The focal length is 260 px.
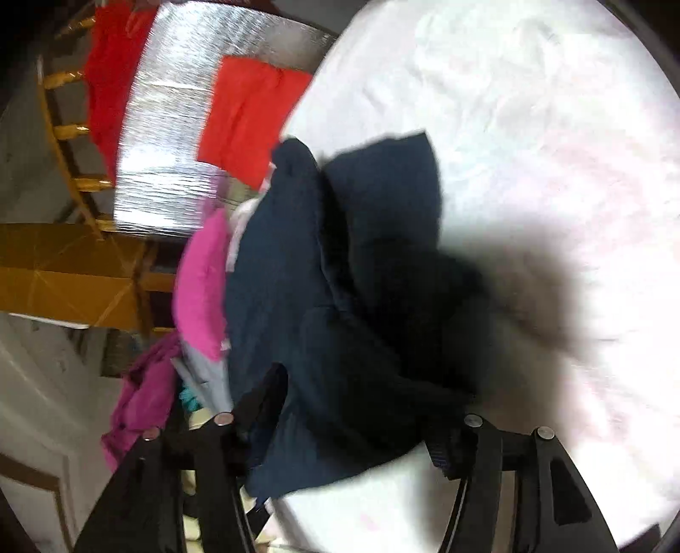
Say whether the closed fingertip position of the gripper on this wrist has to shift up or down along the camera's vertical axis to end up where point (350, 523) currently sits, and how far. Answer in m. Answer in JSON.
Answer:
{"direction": "down", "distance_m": 0.210}

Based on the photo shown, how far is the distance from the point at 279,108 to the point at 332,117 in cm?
39.1

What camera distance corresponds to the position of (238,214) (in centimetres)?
66.8

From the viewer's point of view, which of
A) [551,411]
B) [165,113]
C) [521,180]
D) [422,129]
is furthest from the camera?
[165,113]

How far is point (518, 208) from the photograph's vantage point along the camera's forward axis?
0.103m

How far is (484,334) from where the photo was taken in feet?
0.382

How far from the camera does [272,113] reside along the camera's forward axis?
0.565 metres

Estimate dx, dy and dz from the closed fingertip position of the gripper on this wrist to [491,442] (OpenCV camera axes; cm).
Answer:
(4.2, 0.5, -7.1)

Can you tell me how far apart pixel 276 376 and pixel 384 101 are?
10.21 inches

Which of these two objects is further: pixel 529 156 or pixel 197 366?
pixel 197 366

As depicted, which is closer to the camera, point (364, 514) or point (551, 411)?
point (551, 411)

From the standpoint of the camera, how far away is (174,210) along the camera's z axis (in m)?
0.886

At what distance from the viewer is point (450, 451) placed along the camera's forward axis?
64mm

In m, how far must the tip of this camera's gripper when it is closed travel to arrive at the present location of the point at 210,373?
0.833

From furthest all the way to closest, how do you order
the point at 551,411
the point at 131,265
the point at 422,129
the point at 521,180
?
the point at 131,265
the point at 422,129
the point at 521,180
the point at 551,411

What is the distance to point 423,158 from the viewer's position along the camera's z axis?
0.153 meters

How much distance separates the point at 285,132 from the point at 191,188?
0.577m

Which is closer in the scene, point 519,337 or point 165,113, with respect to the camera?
point 519,337

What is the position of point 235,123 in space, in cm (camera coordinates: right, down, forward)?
(-33.5, -53.9, 62.2)

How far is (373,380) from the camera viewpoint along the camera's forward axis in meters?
0.108

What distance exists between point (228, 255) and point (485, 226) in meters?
0.657

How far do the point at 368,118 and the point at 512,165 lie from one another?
0.179 meters

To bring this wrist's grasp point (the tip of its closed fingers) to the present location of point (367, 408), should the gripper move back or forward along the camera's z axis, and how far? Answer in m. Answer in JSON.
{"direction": "back", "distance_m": 0.025}

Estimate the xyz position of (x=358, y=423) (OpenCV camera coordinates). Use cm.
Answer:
(0.7, 5.4, 10.4)

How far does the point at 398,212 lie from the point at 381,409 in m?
0.117

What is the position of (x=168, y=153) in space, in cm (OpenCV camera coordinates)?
(-65.9, -54.2, 70.2)

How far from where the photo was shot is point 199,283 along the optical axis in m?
0.597
